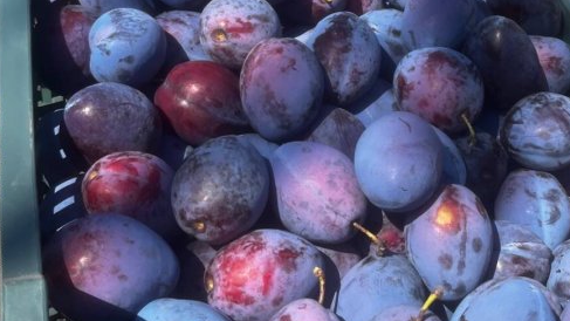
I need to know which is nearer the camera, pixel (121,319) or pixel (125,26). Reply in plain English.
=> Pixel (121,319) is nearer the lens.
Looking at this photo, what's the depth of the red-blushed plum near (107,270), in cm? Reply in plain English.
=> Approximately 45.4 cm.
What depth would a depth sensor at the camera report for pixel (75,281), in cm? Reply in plain English.
=> I'd say 45.2 cm.
what is distance of pixel (526,82) to the camera
In cm, please. Reply in plain English.
=> Roughly 58.5 cm.
